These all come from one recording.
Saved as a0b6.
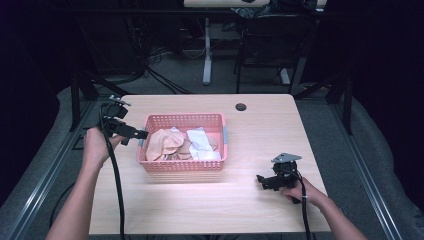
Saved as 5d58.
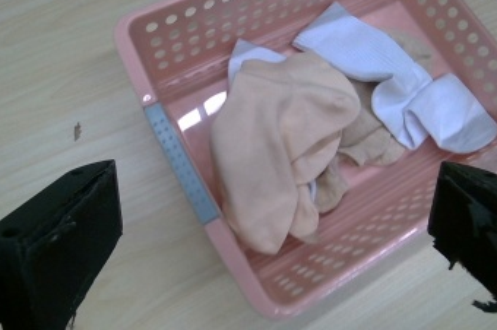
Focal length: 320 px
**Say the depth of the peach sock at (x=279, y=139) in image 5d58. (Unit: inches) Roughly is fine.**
9

